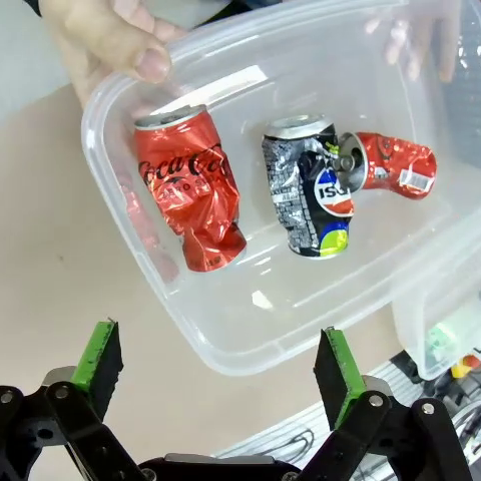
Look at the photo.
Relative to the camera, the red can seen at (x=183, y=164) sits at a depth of 9 inches.
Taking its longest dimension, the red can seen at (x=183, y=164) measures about 4 inches.
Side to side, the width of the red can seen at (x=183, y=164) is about 2 inches.
